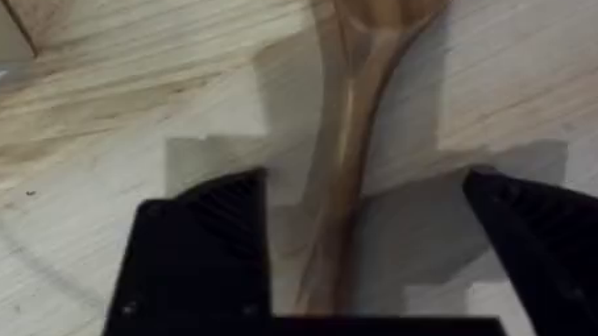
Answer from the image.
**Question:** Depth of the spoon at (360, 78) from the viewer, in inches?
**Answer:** 7.4 in

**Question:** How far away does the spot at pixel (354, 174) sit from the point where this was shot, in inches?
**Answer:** 7.9 in

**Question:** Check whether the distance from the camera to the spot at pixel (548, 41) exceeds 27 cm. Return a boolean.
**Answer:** false

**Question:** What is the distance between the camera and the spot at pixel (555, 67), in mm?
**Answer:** 208 mm

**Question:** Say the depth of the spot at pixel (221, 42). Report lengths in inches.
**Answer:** 7.6 in

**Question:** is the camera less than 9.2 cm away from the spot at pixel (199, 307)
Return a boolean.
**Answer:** false

